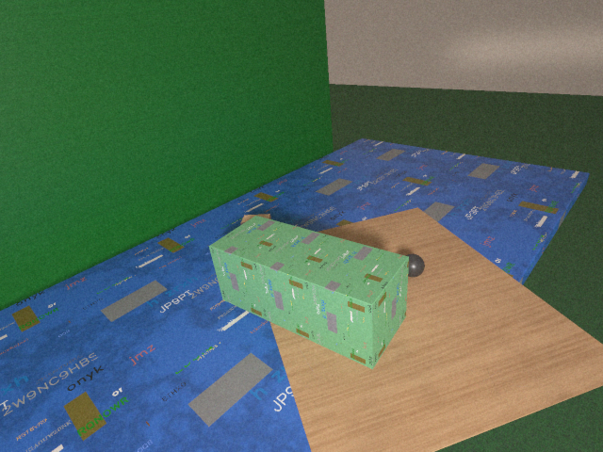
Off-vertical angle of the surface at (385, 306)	0°
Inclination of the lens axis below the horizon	29°
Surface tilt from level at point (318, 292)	90°
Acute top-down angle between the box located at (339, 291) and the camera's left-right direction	36°
